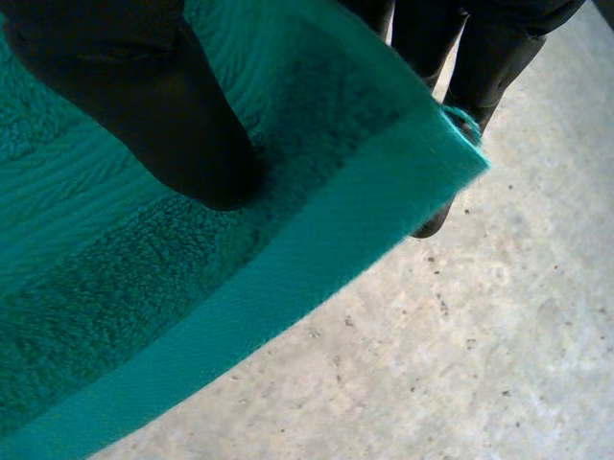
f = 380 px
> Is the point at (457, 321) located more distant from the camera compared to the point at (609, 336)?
Nope.
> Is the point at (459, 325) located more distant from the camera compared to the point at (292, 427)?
Yep.
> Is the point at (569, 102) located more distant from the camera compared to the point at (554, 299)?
Yep.
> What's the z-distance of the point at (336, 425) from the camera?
Approx. 512 mm.
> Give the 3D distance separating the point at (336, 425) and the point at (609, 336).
Approx. 587 mm.
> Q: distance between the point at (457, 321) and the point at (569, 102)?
Approx. 609 mm.
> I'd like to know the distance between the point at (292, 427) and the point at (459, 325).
Approx. 314 mm.
